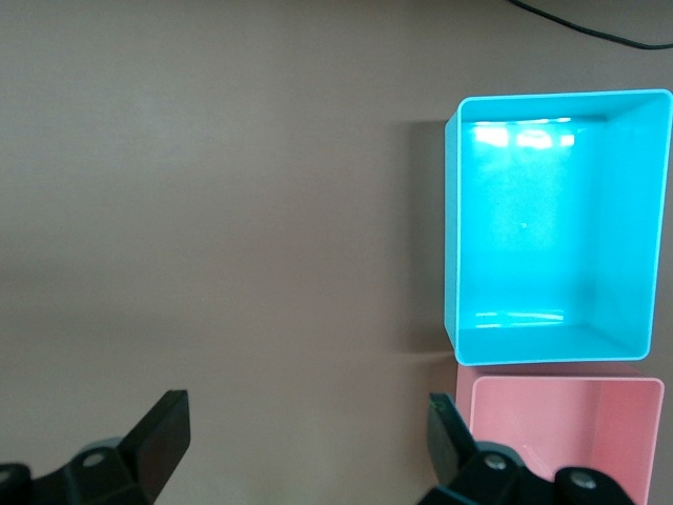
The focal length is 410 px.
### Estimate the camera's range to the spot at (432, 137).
Approx. 0.551 m.

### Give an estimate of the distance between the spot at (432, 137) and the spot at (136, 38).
Approx. 0.417 m.

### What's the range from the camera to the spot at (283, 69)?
Approx. 0.539 m.

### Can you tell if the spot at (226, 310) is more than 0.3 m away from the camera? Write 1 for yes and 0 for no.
1

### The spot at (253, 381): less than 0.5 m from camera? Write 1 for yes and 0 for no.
0

